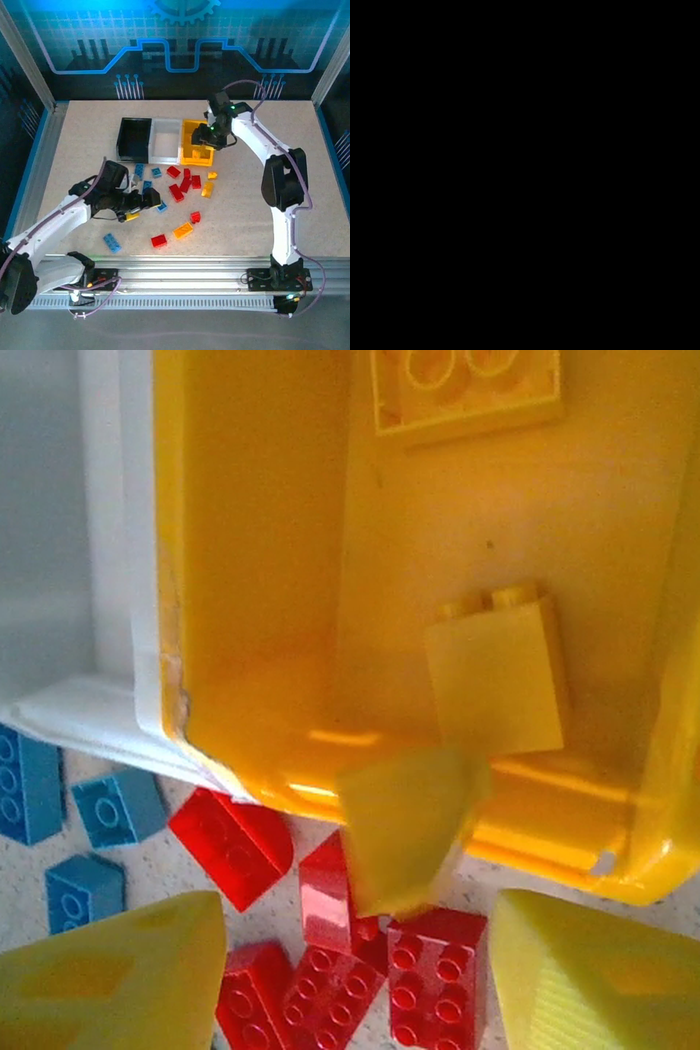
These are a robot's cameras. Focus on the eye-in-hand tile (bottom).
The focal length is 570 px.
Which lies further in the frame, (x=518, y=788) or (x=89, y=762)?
(x=89, y=762)

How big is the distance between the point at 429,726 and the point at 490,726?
0.041m

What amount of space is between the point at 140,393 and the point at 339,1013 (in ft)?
0.698

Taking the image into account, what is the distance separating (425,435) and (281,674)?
0.268ft

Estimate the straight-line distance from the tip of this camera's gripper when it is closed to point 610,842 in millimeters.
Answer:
77

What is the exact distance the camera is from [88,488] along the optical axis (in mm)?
236

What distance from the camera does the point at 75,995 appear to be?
0.071m

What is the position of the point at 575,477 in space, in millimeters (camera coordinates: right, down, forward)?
(63, -62, 159)

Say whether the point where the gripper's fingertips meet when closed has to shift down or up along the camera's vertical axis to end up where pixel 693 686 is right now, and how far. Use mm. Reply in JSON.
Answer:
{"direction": "up", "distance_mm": 38}

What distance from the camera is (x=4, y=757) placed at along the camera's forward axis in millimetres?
272

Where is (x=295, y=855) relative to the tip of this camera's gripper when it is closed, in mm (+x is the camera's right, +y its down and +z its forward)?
(-23, 28, 139)

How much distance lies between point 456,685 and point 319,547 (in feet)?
0.205

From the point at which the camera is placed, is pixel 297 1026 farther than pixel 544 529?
Yes

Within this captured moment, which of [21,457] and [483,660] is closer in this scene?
[483,660]

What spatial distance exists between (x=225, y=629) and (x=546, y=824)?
0.315ft

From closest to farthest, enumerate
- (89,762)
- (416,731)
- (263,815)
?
(416,731) < (263,815) < (89,762)

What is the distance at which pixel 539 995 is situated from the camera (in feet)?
0.233

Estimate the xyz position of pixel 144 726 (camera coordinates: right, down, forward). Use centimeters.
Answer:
(-5.3, 0.7, 14.8)

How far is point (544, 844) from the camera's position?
14.5cm

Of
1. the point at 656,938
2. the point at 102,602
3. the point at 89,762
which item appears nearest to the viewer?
the point at 656,938

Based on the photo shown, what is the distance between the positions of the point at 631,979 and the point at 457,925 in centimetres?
13.6

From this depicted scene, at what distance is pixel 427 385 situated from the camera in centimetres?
15.3

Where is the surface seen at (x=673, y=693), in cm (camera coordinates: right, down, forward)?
(6.3, -0.1, 11.2)

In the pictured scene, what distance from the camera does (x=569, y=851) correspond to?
143mm

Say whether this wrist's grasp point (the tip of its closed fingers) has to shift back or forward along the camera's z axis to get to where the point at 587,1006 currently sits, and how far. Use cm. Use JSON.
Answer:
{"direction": "back", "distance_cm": 3.5}

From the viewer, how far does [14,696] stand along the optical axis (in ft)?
0.731

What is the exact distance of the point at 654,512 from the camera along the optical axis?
153 millimetres
